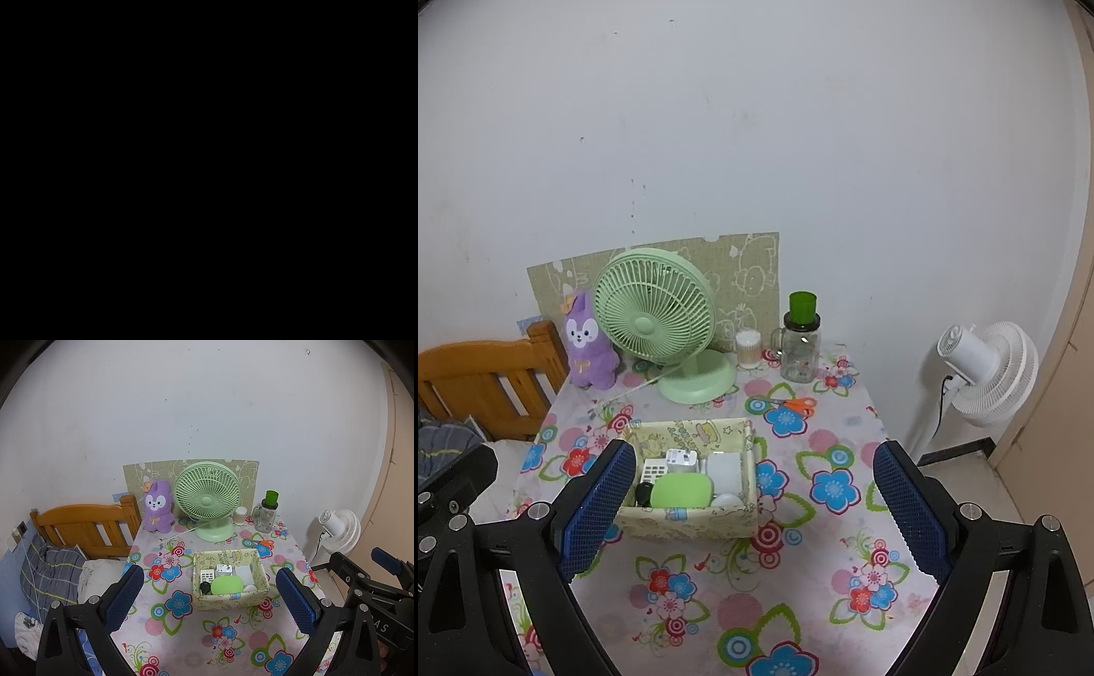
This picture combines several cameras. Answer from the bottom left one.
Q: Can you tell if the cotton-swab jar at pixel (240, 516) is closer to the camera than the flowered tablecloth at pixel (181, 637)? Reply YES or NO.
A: NO
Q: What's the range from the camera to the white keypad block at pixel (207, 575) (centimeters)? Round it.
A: 48 centimeters
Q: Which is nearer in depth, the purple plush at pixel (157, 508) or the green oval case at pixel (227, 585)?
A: the green oval case
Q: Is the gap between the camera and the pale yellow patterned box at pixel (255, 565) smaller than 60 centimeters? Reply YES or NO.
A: YES
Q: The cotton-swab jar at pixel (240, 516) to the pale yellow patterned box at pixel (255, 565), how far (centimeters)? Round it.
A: 29 centimeters
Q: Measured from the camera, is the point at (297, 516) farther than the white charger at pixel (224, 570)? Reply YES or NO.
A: YES
